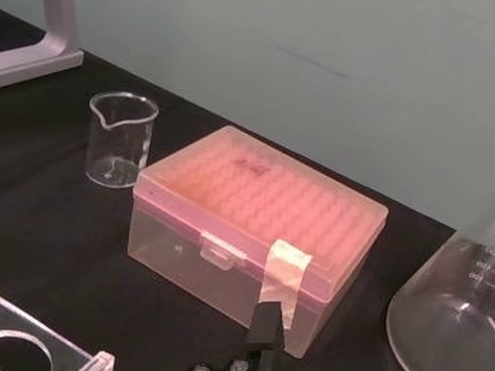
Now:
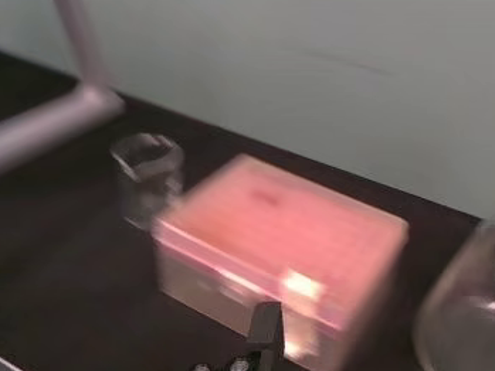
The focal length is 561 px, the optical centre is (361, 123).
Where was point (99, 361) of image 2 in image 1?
[54, 315]
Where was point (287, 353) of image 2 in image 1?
hidden
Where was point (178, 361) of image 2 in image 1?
[140, 324]
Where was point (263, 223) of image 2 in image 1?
[247, 190]
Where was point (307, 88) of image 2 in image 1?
[265, 82]
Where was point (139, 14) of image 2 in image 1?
out of view
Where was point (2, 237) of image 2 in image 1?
out of view
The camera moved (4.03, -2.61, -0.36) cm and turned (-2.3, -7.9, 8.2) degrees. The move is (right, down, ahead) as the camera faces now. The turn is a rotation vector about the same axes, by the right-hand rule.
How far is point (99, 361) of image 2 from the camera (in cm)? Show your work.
Match in image 1: (54, 315)
Lens distortion: small
Without the rotation = (54, 315) rotated by (2.3, 7.9, -8.2) degrees = (177, 313)
Parallax in x = 177 - 99 = 78 px
Pixels from centre = 177 - 361 = -184 px
Depth = (focal length * move right - pixels from centre * move ahead) / parallax = (561 * 4.03 - (-184) * (-0.36)) / 78 = (2260.83 - 66.24) / 78 = 2194.59 / 78 = 28.1 cm
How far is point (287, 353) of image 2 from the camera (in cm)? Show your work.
Match in image 1: hidden, so can't triangulate
Depth by eye ≈ 29.2 cm
